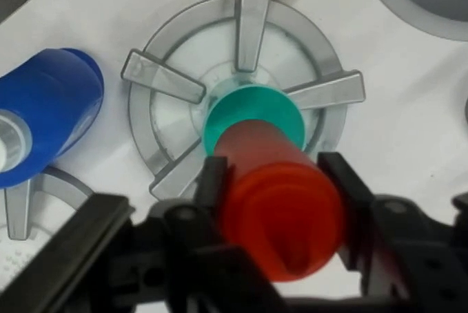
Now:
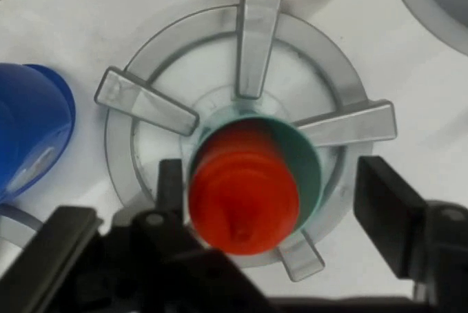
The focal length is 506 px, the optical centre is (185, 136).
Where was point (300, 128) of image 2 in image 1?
[289, 95]
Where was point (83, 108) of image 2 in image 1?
[110, 83]
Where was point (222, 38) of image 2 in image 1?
[223, 22]
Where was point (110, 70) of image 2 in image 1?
[133, 52]
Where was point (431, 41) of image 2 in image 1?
[394, 19]
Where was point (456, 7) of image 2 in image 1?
out of view
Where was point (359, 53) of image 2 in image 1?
[335, 31]
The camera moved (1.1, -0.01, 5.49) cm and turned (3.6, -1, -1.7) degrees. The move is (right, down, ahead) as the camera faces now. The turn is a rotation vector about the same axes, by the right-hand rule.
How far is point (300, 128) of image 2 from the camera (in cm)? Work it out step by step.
Same point in image 1: (289, 95)
Lens distortion: small
Corrected for the turn = (289, 95) rotated by (-3.6, 1, 1.7) degrees = (299, 130)
Disparity in y = 130 - 128 = 2 px, too small to triangulate
Depth by eye: about 23.1 cm
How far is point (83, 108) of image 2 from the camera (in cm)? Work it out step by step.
Same point in image 1: (110, 83)
Lens distortion: small
Corrected for the turn = (110, 83) rotated by (-3.6, 1, 1.7) degrees = (120, 113)
Disparity in x = 120 - 83 = 37 px
Pixels from centre = 120 - 185 = -65 px
Depth = (focal length * move right - pixels from centre * move ahead) / disparity = (506 * 1.1 - (-65) * 5.49) / 37 = (556.6 - (-356.85)) / 37 = 913.45 / 37 = 24.7 cm
